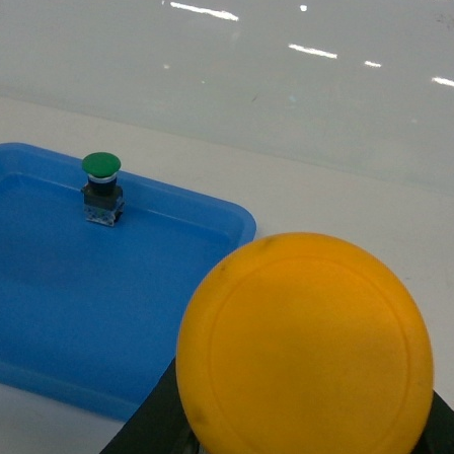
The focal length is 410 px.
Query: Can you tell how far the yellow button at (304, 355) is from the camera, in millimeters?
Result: 63 mm.
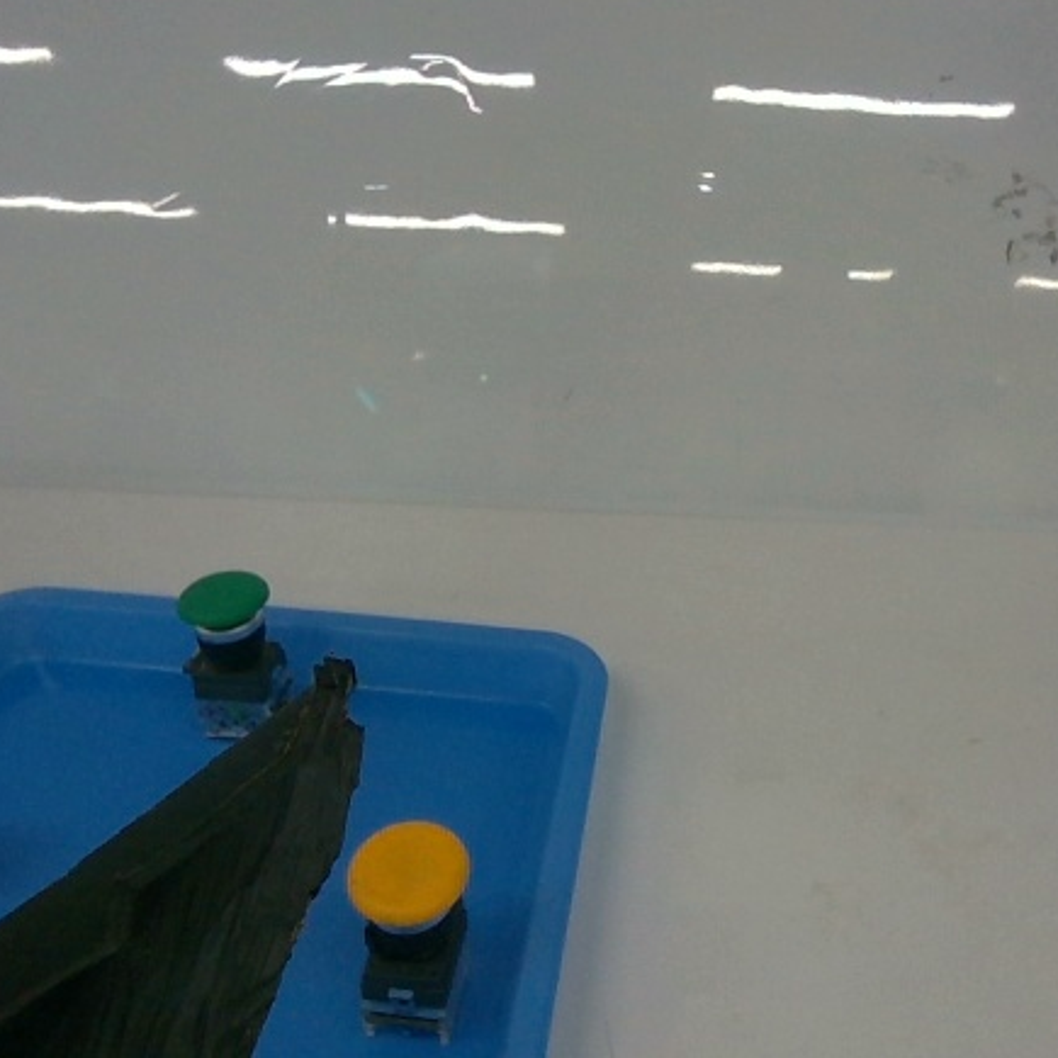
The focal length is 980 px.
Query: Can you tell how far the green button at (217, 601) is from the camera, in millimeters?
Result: 420 mm.
